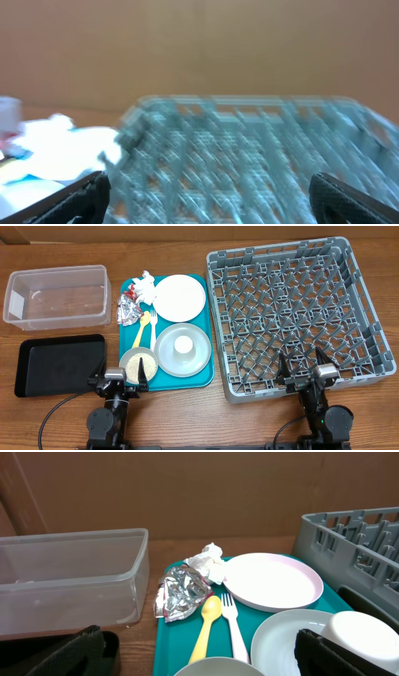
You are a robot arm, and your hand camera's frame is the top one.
Input: Fingertips: closer than 50 centimetres to the rack at x=256, y=159?
1. No 2. Yes
Output: 2. Yes
